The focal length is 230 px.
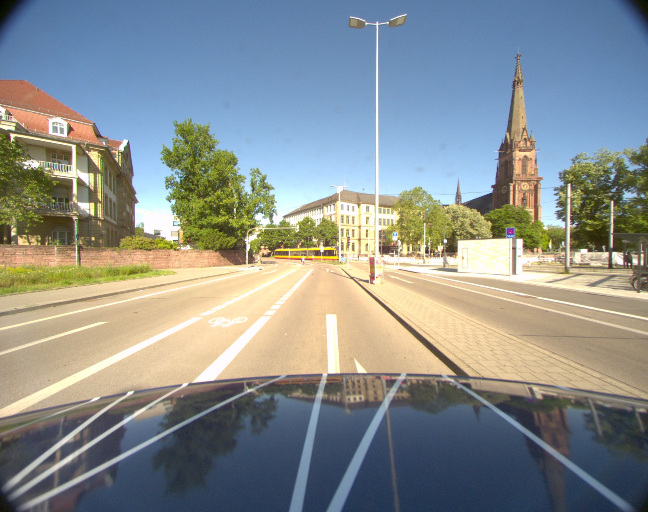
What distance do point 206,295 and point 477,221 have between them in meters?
73.9

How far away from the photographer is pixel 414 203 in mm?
62304

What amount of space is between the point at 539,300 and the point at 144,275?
22.4m

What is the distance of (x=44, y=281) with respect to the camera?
11755 millimetres

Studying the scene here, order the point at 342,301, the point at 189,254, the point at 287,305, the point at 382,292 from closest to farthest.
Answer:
the point at 287,305 → the point at 342,301 → the point at 382,292 → the point at 189,254

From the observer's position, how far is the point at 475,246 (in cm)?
1888

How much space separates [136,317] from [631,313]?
14.5 meters

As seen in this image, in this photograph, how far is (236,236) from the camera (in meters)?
33.4

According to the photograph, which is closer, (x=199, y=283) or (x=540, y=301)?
(x=540, y=301)

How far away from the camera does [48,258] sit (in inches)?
754

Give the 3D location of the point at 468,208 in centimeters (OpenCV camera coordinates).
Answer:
(4061, -1317, 6488)

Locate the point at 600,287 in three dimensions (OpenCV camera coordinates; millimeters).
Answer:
(14417, 1632, 11992)

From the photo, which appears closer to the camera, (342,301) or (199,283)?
(342,301)

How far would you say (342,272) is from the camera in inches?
812

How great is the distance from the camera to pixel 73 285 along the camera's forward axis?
1173cm

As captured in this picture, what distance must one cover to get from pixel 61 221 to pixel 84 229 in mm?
2061

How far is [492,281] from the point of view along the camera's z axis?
1410cm

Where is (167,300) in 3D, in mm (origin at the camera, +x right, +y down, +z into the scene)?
(-6406, 1802, 9549)

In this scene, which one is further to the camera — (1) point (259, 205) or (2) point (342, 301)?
(1) point (259, 205)

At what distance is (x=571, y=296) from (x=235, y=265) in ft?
117

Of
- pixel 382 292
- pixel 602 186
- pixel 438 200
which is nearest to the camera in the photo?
pixel 382 292

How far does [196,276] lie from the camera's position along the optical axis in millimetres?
18936

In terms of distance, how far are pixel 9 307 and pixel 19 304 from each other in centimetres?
60
